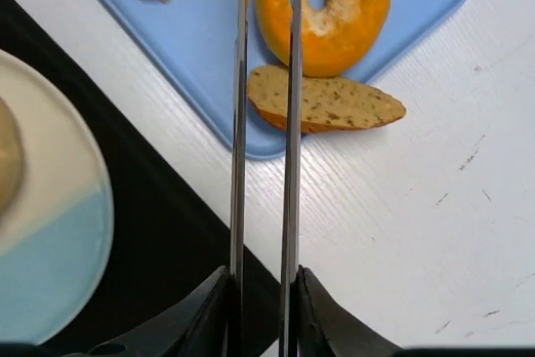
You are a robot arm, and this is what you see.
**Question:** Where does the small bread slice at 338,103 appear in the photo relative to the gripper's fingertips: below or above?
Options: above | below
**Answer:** above

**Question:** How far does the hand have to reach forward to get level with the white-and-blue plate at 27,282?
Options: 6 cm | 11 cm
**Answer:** 6 cm

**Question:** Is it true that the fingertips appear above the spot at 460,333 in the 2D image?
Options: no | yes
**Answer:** yes

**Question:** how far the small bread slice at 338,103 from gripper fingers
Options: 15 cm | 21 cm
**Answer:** 15 cm

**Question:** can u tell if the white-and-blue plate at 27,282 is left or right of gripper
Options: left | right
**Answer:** left

